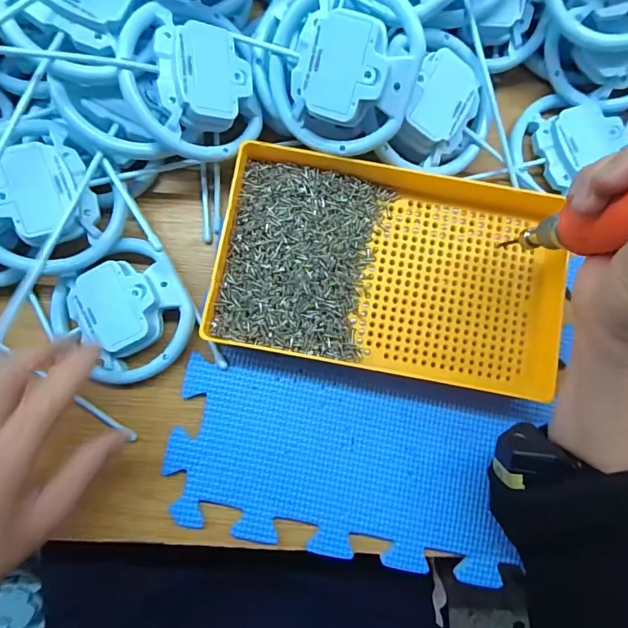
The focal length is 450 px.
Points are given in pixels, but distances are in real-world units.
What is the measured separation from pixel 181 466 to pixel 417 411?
0.582 ft

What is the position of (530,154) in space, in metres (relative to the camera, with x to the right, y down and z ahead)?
(0.179, -0.132, 0.368)

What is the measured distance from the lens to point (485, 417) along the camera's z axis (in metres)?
0.33

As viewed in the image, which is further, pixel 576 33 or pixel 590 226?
pixel 576 33

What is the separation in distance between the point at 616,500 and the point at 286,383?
0.21 m

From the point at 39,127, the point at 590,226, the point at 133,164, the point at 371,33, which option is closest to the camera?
the point at 590,226

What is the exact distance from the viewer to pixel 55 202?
29.8 cm

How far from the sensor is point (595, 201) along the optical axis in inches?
8.71

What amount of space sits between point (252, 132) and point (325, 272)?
4.77 inches

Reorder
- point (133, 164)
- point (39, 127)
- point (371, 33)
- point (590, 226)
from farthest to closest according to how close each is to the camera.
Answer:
point (133, 164) → point (39, 127) → point (371, 33) → point (590, 226)

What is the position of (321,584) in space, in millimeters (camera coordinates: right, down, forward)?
(8, 283, 467)

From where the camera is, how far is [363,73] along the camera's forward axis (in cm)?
27.8

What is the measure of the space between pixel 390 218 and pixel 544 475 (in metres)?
0.20

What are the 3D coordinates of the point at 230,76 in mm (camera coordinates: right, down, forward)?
(-57, -163, 305)

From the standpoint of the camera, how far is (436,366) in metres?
0.33

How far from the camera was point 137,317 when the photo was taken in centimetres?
30.6

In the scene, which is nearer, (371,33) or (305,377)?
(371,33)

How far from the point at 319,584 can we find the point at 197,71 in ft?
1.58

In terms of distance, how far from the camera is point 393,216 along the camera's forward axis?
13.51 inches

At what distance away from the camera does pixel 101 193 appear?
0.32 m

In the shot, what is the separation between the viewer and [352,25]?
10.66 inches

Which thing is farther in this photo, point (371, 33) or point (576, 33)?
point (576, 33)

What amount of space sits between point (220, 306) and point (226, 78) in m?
0.16
